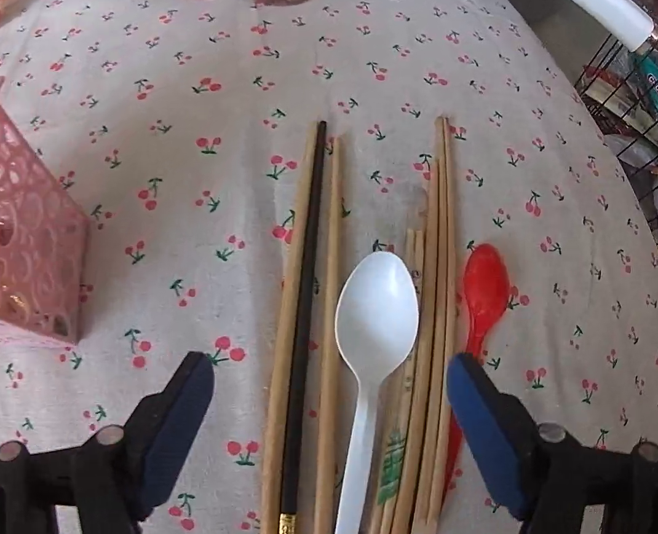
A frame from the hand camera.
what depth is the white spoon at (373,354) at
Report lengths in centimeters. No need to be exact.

16

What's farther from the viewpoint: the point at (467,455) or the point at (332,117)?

point at (332,117)

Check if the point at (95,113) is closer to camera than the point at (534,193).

Yes

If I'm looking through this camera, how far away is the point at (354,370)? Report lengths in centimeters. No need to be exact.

16

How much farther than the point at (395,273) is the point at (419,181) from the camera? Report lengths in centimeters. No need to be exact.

4

